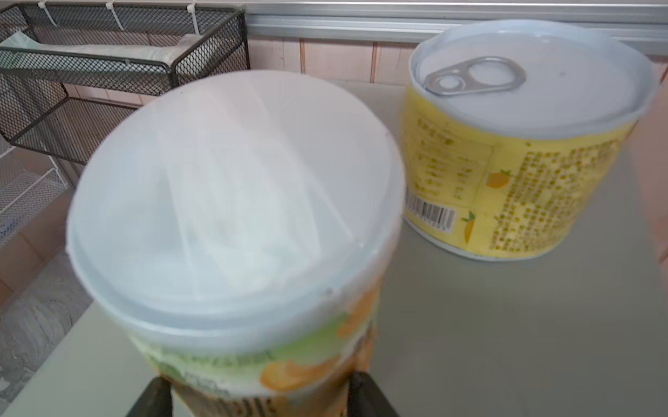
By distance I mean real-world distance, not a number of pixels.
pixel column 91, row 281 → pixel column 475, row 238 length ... 14.4cm.
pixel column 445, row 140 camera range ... 14.0cm.
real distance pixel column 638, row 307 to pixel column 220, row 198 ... 16.0cm.
